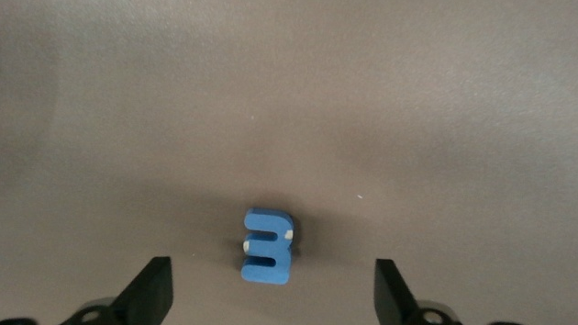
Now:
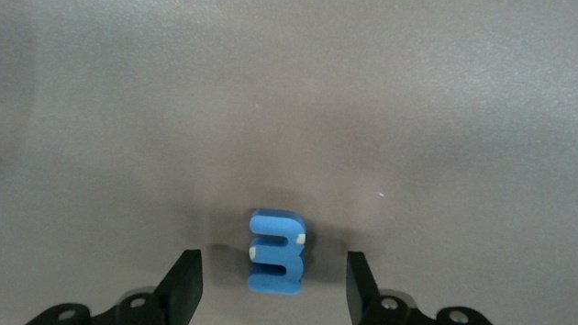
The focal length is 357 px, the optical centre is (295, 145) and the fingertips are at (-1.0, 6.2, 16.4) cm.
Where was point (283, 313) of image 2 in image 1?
[273, 301]
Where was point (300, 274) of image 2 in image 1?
[288, 265]
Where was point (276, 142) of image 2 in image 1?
[268, 150]
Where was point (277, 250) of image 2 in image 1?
[268, 244]
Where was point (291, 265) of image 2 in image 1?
[280, 258]
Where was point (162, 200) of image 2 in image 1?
[167, 199]
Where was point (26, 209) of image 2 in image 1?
[43, 206]
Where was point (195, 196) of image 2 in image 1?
[196, 196]
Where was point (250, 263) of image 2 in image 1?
[244, 255]
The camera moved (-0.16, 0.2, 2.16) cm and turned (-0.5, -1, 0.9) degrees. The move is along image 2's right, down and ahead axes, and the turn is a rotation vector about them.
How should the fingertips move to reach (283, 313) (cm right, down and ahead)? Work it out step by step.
Same point in image 1: (273, 301)
Lens distortion: small
Without the rotation = (273, 301) rotated by (0.5, 1, -0.9) degrees = (282, 297)
Shift in y = 297 − 313 = -16 px
Pixels from centre = 297 − 145 = 152 px
Depth = (focal length × move down − pixels from centre × move ahead) ÷ shift = (357 × 0.2 − 152 × 2.16) ÷ (-16) = (71.4 − 328.32) ÷ (-16) = -256.92 ÷ (-16) = 16.1 cm
Right of the camera = (x − centre x) × depth ÷ focal length = (283 − 295) × 16.1 ÷ 357 = -0.5 cm
Down from the camera = (y − centre y) × depth ÷ focal length = (313 − 145) × 16.1 ÷ 357 = 7.6 cm
From the fingertips = (right, down, depth) − fingertips = (-0.5, 7.6, 16.1) − (-1.0, 6.2, 16.4) = (0.5, 1.4, -0.3) cm
Between the fingers? maybe
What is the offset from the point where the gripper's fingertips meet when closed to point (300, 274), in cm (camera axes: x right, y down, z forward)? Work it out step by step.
Same point in image 1: (288, 265)
Lens distortion: small
Without the rotation = (288, 265) rotated by (0.5, 1, -0.9) degrees = (296, 262)
Shift in y = 262 − 274 = -12 px
Pixels from centre = 262 − 145 = 117 px
Depth = (focal length × move down − pixels from centre × move ahead) ÷ shift = (357 × 0.2 − 117 × 2.16) ÷ (-12) = (71.4 − 252.72) ÷ (-12) = -181.32 ÷ (-12) = 15.1 cm
Right of the camera = (x − centre x) × depth ÷ focal length = (300 − 295) × 15.1 ÷ 357 = 0.2 cm
Down from the camera = (y − centre y) × depth ÷ focal length = (274 − 145) × 15.1 ÷ 357 = 5.5 cm
From the fingertips = (right, down, depth) − fingertips = (0.2, 5.5, 15.1) − (-1.0, 6.2, 16.4) = (1.2, -0.7, -1.3) cm
Between the fingers? yes
